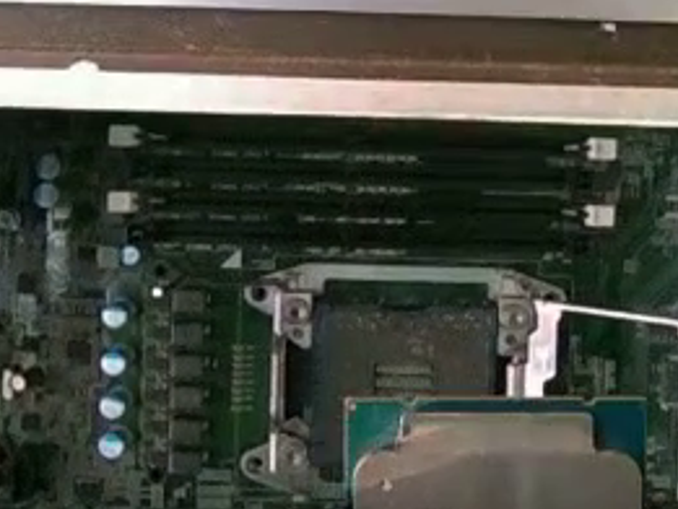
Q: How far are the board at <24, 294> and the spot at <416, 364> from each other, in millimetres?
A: about 128 mm
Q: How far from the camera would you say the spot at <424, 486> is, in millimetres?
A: about 154 mm
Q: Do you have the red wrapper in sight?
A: no
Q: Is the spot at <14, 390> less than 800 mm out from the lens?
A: yes
